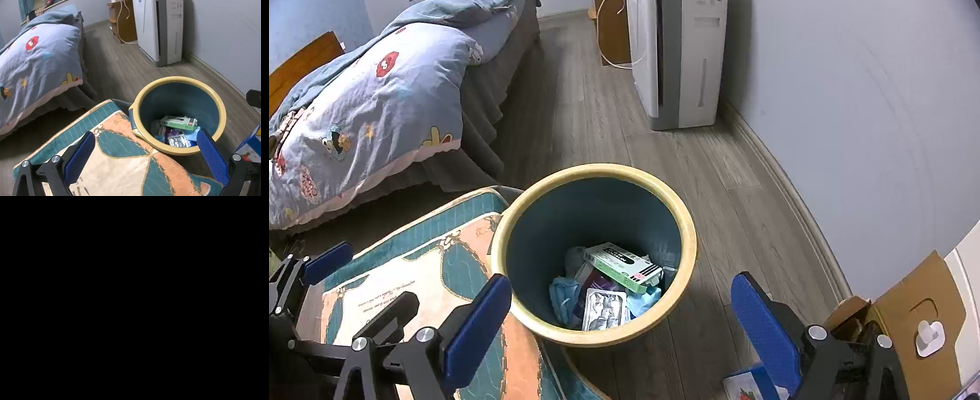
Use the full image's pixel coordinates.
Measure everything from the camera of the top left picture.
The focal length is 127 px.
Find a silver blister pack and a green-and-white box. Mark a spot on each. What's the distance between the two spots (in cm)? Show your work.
Silver blister pack: at (178, 142), depth: about 42.8 cm
Green-and-white box: at (178, 122), depth: about 44.5 cm
Offset in the image plane: about 7.2 cm
Depth offset = 44.5 - 42.8 = 1.7 cm
Straight-line distance = sqrt(offset in the image plane^2 + depth offset^2) = sqrt(7.2^2 + 1.7^2) = 7.4 cm
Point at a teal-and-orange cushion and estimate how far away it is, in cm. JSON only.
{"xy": [125, 176], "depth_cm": 24.1}
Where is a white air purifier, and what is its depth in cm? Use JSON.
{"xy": [161, 25], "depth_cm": 71.1}
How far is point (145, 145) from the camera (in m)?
0.289
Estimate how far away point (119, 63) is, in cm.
102.0
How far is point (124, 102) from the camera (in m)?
0.512
